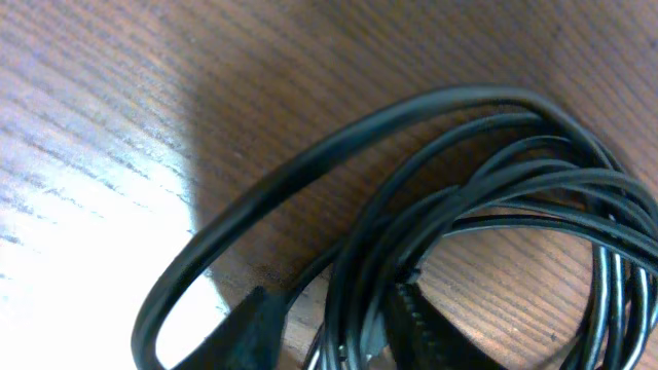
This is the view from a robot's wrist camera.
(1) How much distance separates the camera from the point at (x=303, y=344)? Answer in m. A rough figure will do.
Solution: 0.11
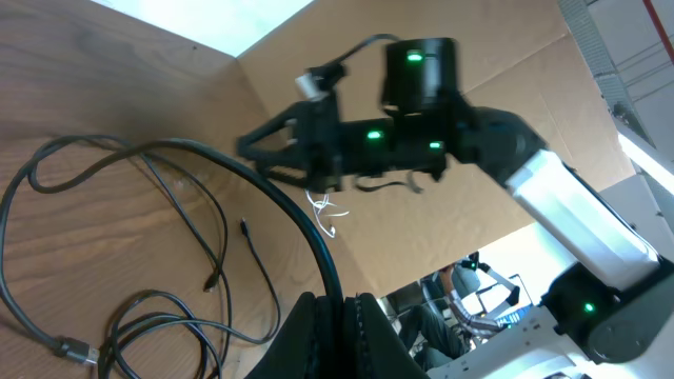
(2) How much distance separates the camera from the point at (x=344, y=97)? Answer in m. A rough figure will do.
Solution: 0.94
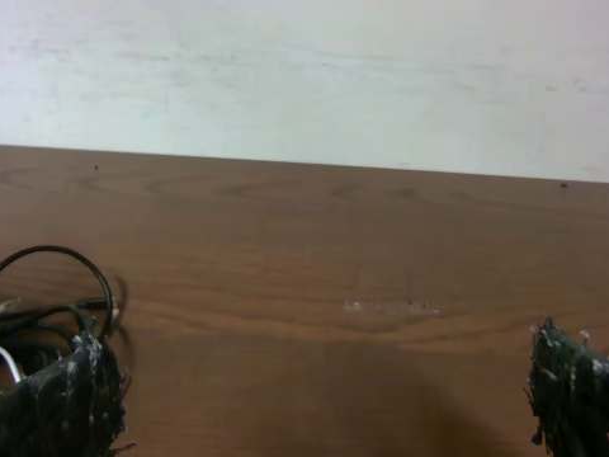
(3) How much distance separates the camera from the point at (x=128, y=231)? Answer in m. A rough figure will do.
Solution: 0.45
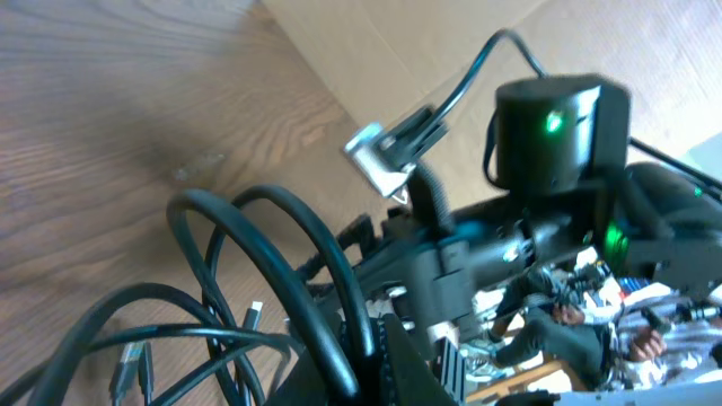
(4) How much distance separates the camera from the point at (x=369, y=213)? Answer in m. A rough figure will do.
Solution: 0.68
